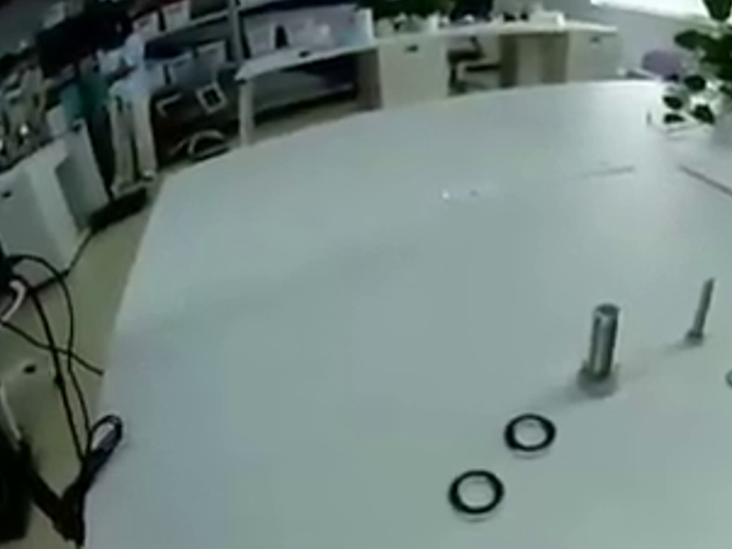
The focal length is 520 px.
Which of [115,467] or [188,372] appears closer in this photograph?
[115,467]

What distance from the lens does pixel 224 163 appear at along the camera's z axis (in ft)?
3.529

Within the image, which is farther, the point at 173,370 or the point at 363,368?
the point at 173,370

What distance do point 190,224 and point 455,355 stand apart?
564 millimetres

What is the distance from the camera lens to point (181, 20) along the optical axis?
15.453ft

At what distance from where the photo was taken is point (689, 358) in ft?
1.145

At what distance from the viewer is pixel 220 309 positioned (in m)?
0.559

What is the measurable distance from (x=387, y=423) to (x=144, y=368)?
289mm

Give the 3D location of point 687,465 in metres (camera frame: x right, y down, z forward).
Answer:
(0.205, 0.119, 0.268)

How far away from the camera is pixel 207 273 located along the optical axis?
643 mm

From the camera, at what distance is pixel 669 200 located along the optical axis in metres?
0.591

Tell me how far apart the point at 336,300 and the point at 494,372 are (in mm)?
193

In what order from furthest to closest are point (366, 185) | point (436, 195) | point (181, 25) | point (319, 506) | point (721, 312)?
point (181, 25), point (366, 185), point (436, 195), point (721, 312), point (319, 506)

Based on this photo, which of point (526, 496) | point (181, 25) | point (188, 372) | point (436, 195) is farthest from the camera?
point (181, 25)

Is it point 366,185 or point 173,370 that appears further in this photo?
point 366,185

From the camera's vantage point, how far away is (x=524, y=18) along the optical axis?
138.63 inches

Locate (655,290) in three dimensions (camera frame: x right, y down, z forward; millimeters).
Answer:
(269, 6, 432)

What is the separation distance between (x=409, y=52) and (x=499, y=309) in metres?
2.816

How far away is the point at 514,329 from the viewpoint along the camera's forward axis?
1.388 ft

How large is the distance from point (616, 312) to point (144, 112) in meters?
4.835

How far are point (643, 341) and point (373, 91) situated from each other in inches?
126.95

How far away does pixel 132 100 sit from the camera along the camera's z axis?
13.591 feet

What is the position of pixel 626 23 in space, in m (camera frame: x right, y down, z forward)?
(1.816, -2.131, 3.402)
